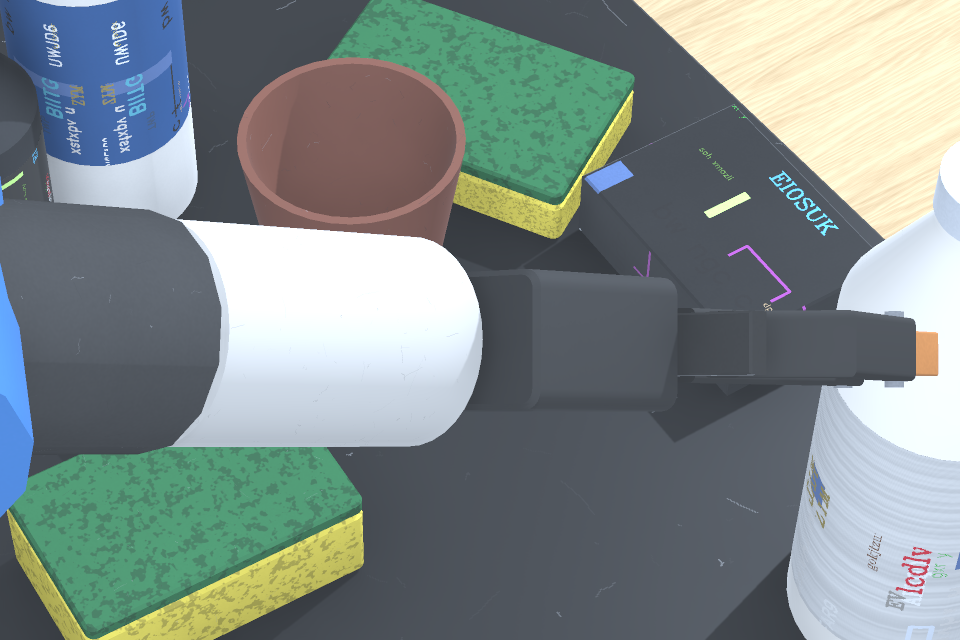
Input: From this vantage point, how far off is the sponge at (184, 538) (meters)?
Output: approximately 0.829m
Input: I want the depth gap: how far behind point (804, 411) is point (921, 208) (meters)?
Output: approximately 0.938m
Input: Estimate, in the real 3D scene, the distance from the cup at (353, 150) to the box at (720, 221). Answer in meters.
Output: approximately 0.128m
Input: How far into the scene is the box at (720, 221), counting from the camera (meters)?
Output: approximately 0.926m
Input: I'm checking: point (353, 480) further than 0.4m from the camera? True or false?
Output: true
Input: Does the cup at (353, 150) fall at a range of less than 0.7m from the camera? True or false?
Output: false
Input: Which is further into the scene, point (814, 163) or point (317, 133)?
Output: point (814, 163)
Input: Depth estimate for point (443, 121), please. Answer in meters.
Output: approximately 0.898m
